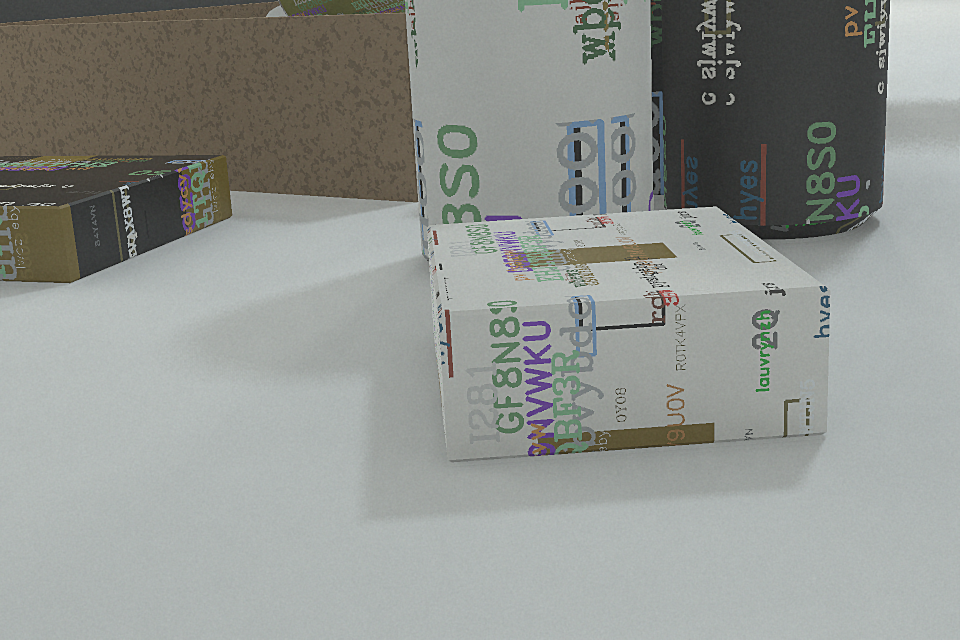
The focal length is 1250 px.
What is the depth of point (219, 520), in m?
0.219
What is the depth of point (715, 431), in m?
0.240
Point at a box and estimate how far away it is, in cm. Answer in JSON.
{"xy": [622, 334], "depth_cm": 23.4}
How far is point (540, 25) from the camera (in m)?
0.345
